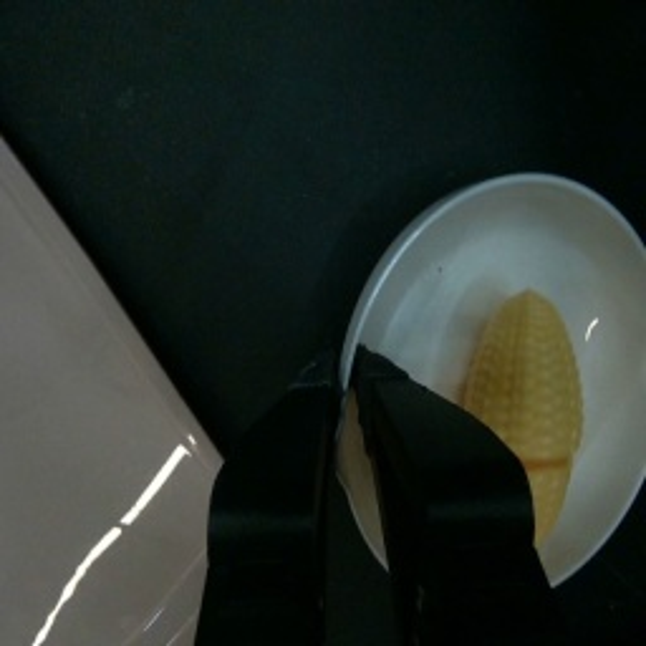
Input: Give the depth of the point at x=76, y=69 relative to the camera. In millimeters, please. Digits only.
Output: 125
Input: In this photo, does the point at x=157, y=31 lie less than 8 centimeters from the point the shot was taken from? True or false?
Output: False
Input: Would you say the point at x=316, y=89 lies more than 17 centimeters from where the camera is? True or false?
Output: False
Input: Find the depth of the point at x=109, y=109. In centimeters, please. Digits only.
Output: 12.7
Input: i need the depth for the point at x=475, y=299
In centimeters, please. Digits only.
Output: 14.7
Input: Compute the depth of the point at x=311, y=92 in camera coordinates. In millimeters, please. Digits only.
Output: 133
